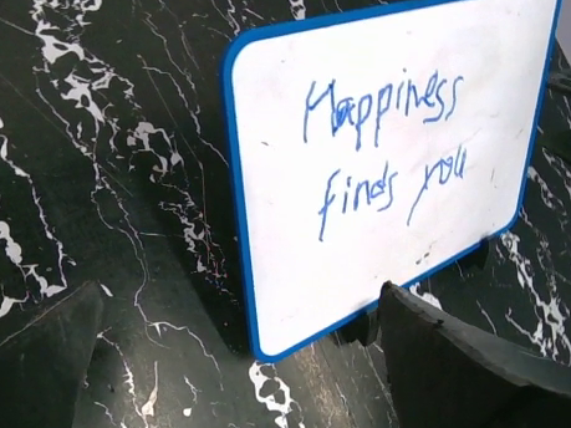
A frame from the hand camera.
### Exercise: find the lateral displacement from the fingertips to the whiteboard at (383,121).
0.09 m right

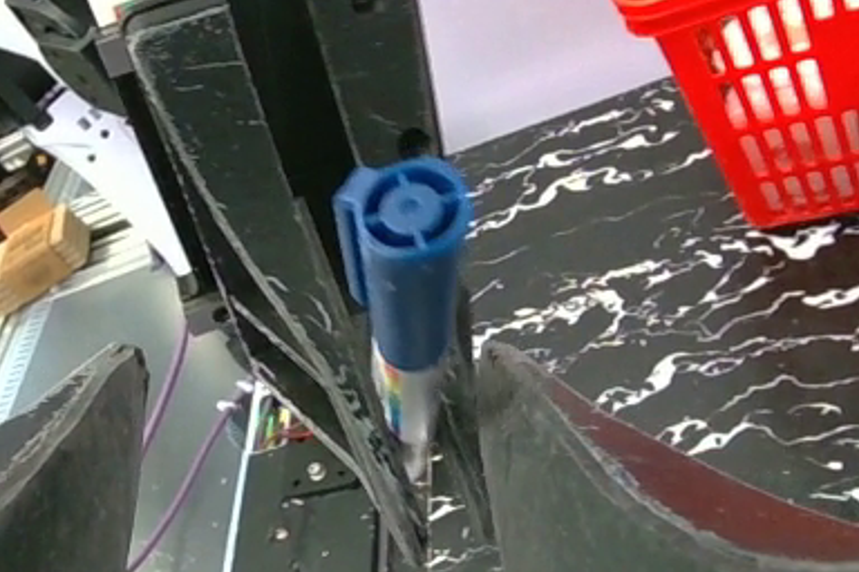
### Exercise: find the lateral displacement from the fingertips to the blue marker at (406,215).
0.01 m right

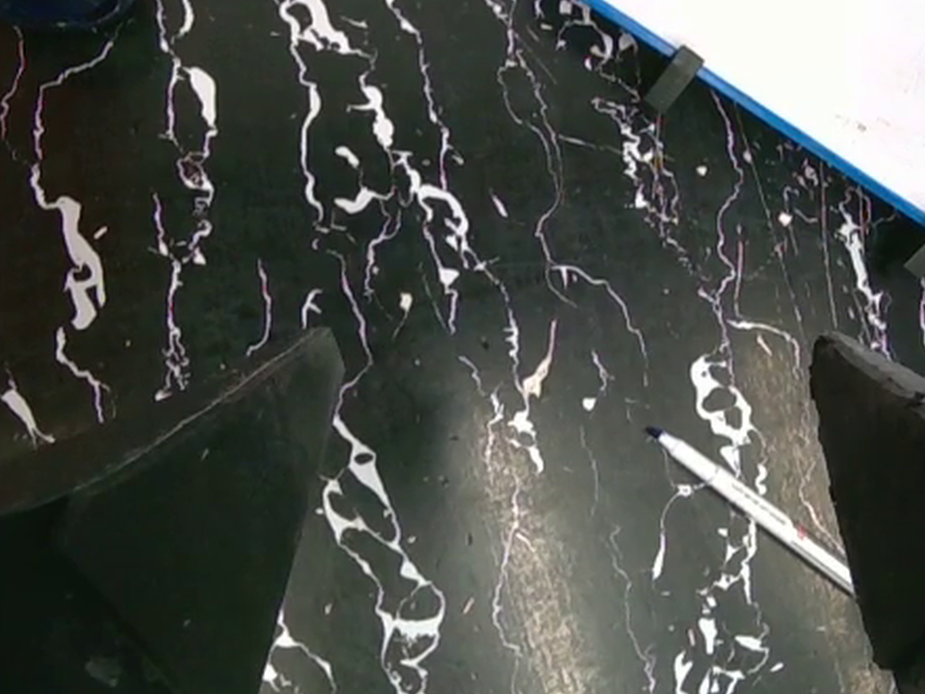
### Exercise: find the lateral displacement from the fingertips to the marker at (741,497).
0.07 m right

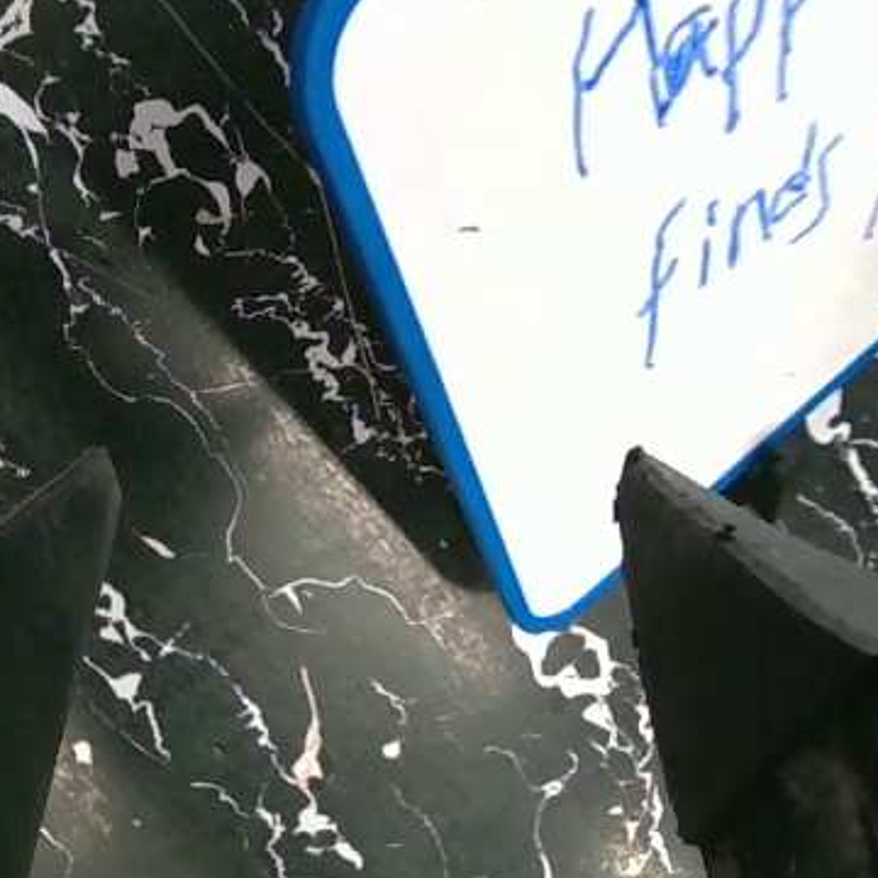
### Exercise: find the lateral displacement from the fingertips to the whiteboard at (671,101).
0.06 m right

